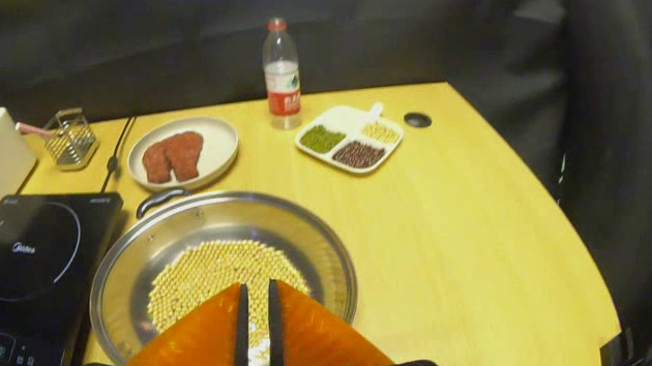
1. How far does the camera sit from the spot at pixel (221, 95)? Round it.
69cm
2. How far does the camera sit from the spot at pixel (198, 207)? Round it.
39cm
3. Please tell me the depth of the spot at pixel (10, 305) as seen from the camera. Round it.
23cm
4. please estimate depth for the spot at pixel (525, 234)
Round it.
40cm
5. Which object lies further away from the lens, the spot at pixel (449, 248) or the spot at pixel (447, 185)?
the spot at pixel (447, 185)
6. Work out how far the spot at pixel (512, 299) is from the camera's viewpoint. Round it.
33cm
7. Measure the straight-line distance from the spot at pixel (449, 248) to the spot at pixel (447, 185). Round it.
13cm
